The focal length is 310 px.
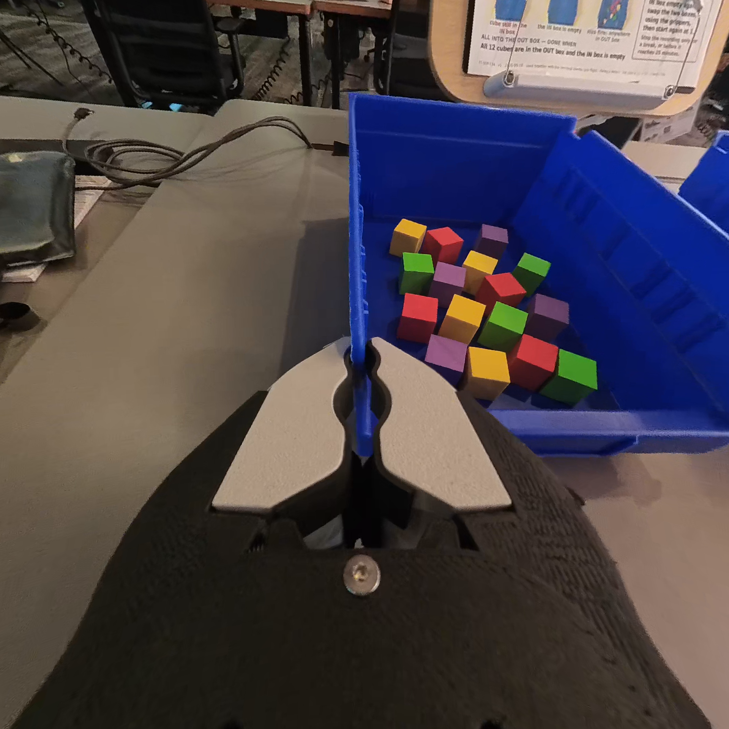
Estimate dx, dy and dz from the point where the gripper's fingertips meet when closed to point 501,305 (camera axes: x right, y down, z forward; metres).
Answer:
(0.104, -0.034, 0.087)

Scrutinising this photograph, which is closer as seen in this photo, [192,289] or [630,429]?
[630,429]

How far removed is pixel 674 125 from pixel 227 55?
2.760 meters

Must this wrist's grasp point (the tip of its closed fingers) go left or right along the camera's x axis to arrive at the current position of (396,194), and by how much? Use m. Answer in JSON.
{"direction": "right", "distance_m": 0.034}

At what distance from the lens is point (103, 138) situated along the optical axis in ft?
1.488

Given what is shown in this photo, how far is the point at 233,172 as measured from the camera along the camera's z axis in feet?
1.229

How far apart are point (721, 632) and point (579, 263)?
0.242 m

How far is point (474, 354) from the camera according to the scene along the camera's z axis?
20.6 cm

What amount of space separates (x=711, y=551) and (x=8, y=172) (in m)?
0.696

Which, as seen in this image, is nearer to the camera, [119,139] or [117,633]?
[117,633]

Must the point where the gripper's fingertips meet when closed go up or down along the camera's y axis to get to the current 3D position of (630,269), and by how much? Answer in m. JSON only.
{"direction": "up", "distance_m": 0.058}

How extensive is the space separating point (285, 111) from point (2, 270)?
45.7 centimetres

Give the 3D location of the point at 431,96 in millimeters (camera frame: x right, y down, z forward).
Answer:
(380, -1518, 1733)

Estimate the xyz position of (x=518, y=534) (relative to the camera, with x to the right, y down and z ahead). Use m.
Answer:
(0.029, 0.033, 0.058)

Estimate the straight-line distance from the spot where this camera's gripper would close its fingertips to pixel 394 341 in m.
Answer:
0.096

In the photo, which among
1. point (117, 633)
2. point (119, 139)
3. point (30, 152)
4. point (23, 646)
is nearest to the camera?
point (117, 633)

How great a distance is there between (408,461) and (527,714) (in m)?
0.042

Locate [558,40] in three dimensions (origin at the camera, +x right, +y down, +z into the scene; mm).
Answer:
(199, -333, 314)

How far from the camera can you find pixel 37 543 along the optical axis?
0.147 m

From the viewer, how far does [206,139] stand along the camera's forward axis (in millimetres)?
425

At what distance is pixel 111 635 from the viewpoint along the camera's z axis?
0.046 metres

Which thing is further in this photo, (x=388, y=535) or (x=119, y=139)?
(x=119, y=139)

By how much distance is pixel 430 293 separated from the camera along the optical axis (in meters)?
0.252

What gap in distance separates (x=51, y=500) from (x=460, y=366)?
0.240m

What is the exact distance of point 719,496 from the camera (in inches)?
7.47

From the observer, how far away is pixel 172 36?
1362 millimetres

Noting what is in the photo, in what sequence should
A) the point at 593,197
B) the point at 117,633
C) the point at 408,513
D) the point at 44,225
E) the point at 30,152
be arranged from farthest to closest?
the point at 30,152, the point at 44,225, the point at 593,197, the point at 408,513, the point at 117,633
